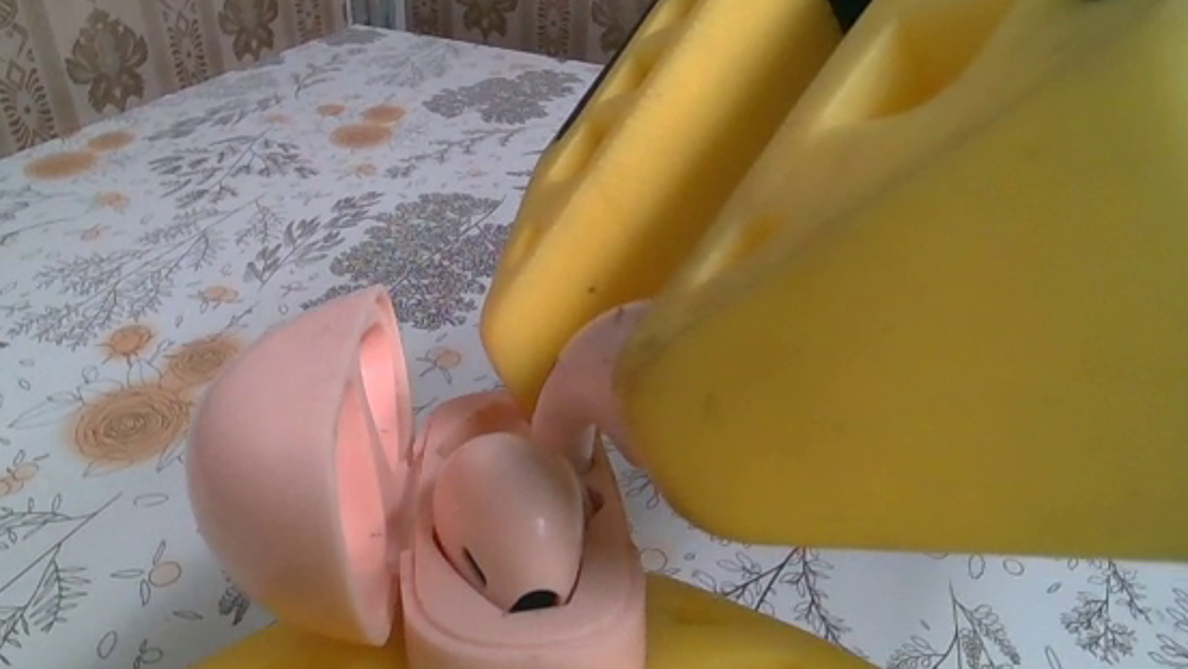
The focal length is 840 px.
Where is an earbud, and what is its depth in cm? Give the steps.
Pixel: (508, 495)
Opposite edges: (508, 433), (508, 611)
Apparent span = 611 − 433 = 178 px
True span ≈ 1.4 cm
Depth = focal length × true span / apparent span = 840 × 1.4 / 178 = 6.6 cm
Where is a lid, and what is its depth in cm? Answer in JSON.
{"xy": [298, 450], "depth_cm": 6.0}
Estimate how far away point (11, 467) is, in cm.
29.0
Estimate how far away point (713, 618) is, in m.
0.08
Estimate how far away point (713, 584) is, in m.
0.25
